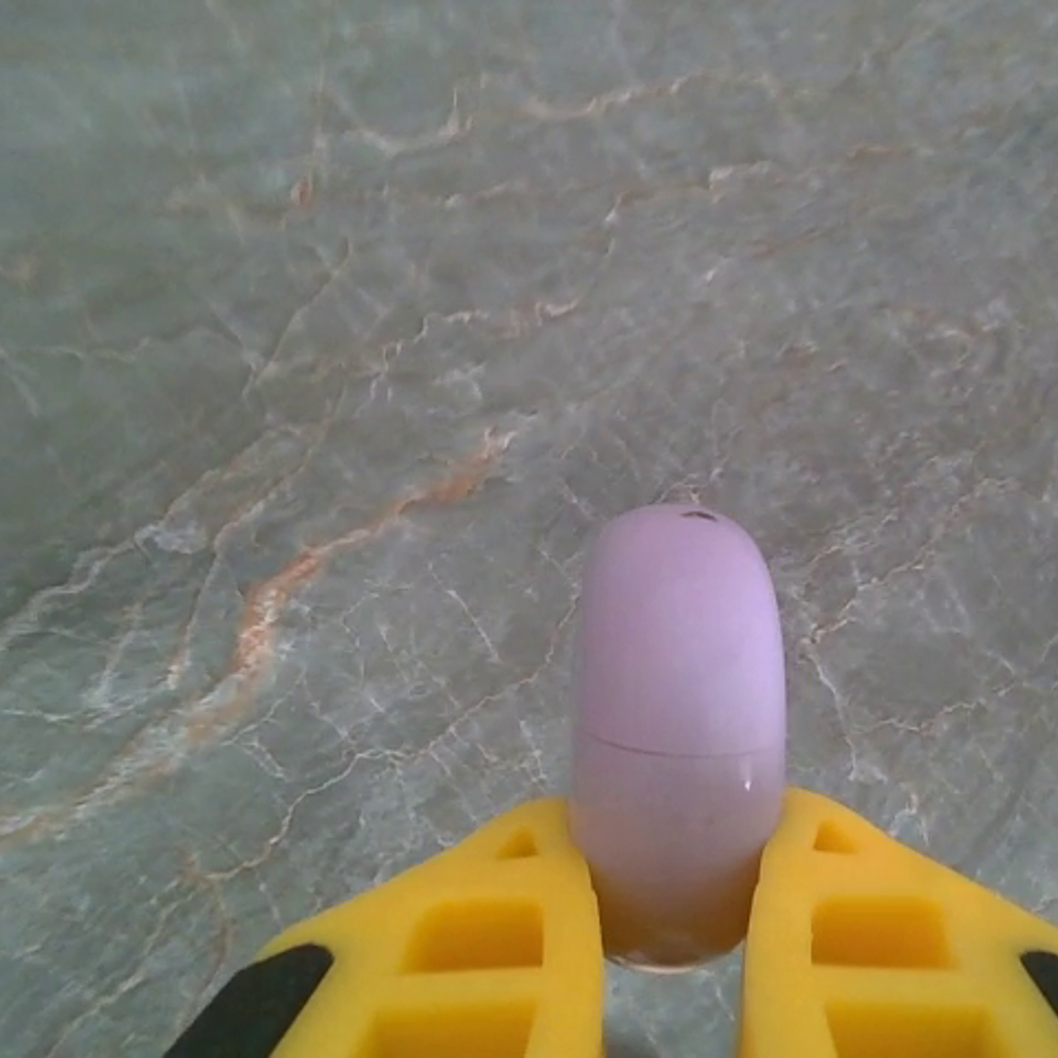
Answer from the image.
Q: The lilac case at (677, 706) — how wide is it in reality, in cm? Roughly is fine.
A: 2
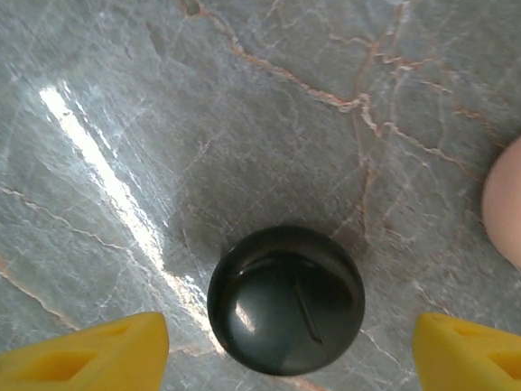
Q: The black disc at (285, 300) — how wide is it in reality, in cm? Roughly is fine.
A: 5
